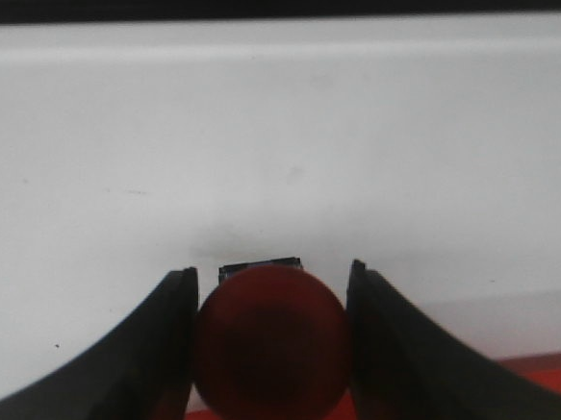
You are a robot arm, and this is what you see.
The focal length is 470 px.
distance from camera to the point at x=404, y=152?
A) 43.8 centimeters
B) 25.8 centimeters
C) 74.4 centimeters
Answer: B
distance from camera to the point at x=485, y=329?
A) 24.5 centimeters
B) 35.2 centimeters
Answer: A
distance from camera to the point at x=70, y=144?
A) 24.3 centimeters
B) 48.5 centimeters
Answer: A
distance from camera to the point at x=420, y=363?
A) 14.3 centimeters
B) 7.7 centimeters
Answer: B
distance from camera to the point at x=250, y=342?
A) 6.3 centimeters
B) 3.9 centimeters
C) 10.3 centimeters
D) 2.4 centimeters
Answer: C
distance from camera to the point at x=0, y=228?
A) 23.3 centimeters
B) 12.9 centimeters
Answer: A
